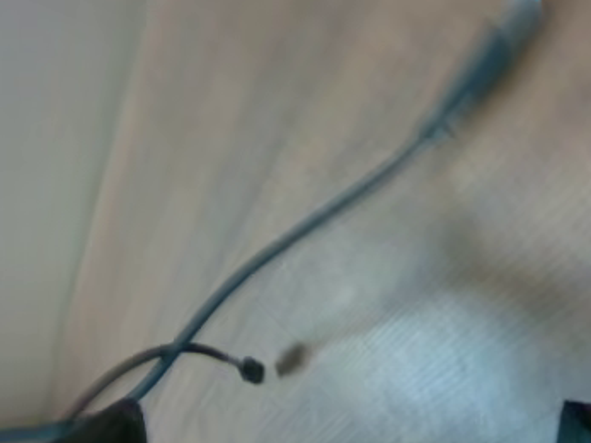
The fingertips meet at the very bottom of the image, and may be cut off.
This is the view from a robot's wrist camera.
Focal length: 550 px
What forward distance along the tool axis separates the fingertips from the blue-tipped plug seen at <491, 62>?
A. 97 millimetres B. 300 millimetres C. 170 millimetres D. 55 millimetres
A
Work out how far left or right the blue-tipped plug seen at <491, 62> is from the claw.
A. 39 millimetres to the right B. 39 millimetres to the left
A
In the wrist image, what vertical offset does the blue-tipped plug seen at <491, 62> have from the end effector's pointing axis?
A. 47 millimetres up B. 47 millimetres down
A
